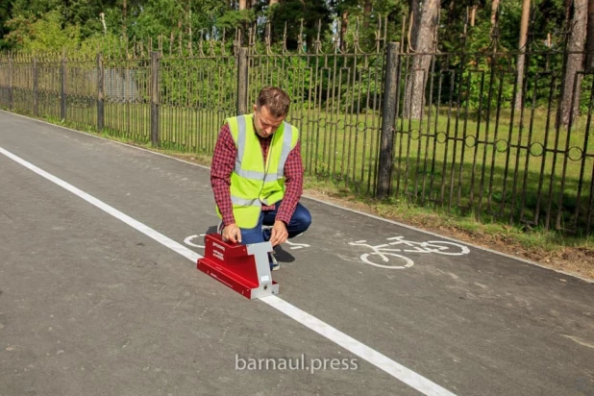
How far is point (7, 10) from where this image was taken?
206 ft

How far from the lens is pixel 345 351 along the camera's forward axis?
4.09 m

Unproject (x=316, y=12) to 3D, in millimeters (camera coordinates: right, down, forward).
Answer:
(1452, -13704, 44969)

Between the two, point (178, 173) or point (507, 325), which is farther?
point (178, 173)

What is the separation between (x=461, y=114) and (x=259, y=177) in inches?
1220

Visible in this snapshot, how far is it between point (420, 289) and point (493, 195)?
6.47 metres

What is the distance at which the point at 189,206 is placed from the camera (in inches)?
341

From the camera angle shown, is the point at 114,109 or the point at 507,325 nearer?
the point at 507,325

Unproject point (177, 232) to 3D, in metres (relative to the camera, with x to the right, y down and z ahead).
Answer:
(-1.40, 0.40, 7.12)

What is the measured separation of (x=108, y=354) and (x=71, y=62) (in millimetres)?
18699

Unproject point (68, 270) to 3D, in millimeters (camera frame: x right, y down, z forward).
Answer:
(-2065, 656, 5520)

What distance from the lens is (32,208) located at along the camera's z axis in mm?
8031

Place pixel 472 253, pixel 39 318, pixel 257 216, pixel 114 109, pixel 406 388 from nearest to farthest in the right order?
pixel 406 388 → pixel 39 318 → pixel 257 216 → pixel 472 253 → pixel 114 109

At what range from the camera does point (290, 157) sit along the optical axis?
5.40 metres

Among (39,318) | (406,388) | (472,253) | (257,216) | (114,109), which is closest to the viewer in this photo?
(406,388)

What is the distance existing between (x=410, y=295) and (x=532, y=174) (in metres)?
10.2

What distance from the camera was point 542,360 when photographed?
4.15 m

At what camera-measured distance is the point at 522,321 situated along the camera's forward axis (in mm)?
4871

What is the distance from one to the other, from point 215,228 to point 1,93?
2723 centimetres

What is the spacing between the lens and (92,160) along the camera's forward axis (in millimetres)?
13008

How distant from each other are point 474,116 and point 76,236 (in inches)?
1039

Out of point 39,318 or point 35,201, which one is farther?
point 35,201

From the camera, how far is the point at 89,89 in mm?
19359
